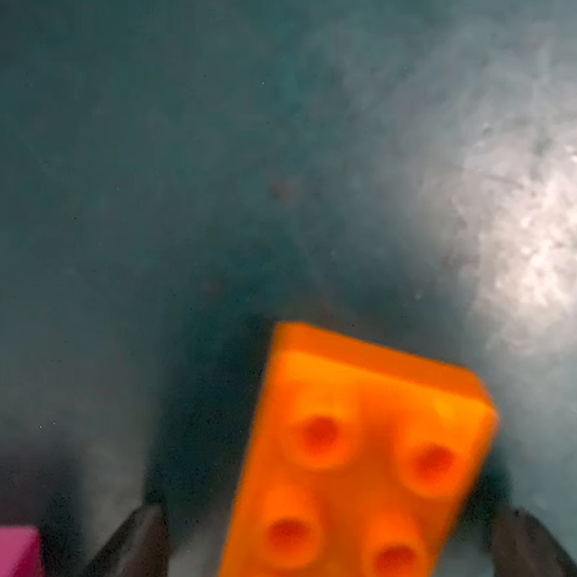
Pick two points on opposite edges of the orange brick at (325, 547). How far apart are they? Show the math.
True size ≈ 2.7 cm
Edges: (231, 523), (428, 575)
Size in the image = sqrt((428 - 231)^2 + (575 - 523)^2) = 204 px
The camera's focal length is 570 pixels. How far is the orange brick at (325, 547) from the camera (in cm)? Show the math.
Distance from the camera = focal length * true size / size in the image = 570 * 2.7 / 204 = 7.5 cm
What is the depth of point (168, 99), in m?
0.074
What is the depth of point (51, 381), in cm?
8.4
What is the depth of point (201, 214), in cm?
7.8
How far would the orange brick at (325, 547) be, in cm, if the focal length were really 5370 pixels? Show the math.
Distance from the camera = focal length * true size / size in the image = 5370 * 2.7 / 204 = 71.1 cm
